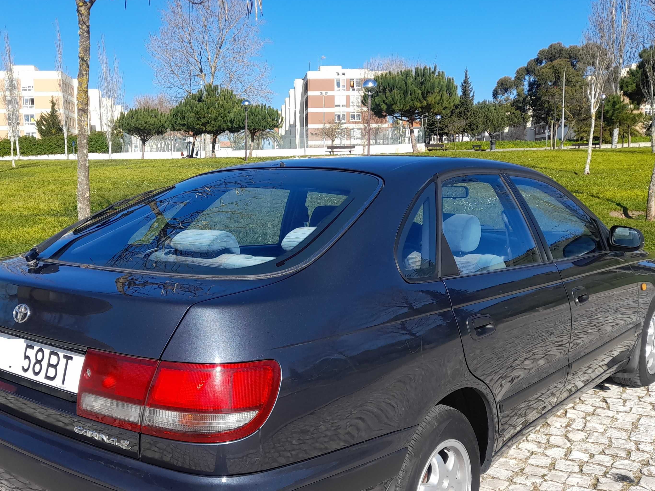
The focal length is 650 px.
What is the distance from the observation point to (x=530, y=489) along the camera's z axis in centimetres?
328

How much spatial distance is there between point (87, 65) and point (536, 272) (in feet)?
20.2

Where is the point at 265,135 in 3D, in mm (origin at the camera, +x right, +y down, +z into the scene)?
(-5576, -9756, 57883)

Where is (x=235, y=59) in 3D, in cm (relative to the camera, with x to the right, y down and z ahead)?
(-724, -1443, 5084)

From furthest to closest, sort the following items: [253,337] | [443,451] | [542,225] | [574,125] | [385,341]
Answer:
[574,125] → [542,225] → [443,451] → [385,341] → [253,337]

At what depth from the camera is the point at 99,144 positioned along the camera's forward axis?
6597cm

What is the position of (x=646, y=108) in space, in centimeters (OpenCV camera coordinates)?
(3110, -1335, 6676)

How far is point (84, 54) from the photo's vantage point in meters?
7.40

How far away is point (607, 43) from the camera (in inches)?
983

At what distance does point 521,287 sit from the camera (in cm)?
294

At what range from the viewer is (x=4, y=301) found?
2.18 metres

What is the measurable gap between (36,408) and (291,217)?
1348 millimetres

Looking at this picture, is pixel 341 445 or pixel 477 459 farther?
pixel 477 459

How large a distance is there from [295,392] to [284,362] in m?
0.09

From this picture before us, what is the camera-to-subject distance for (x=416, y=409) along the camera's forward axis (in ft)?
7.20

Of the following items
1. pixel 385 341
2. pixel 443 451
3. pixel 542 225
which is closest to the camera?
pixel 385 341

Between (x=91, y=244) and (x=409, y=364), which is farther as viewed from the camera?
(x=91, y=244)

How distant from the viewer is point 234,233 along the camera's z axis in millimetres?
2662

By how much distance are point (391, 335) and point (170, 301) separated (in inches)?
28.9

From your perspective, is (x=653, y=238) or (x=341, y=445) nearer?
(x=341, y=445)

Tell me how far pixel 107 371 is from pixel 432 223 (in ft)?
4.64

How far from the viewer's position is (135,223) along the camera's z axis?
2.81 m

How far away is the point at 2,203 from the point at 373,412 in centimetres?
1769
